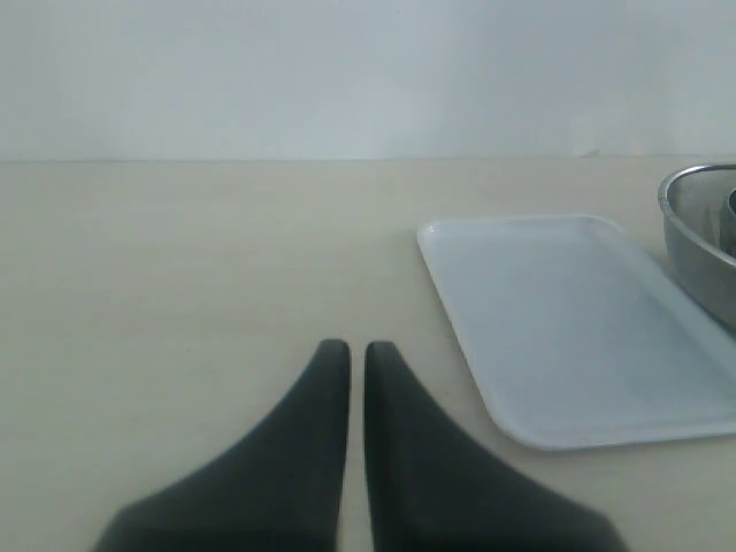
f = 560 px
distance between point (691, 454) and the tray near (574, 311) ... 0.132m
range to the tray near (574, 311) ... 0.434m
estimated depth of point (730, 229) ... 0.467m
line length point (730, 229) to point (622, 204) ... 0.138m
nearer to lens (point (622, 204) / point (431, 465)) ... point (431, 465)
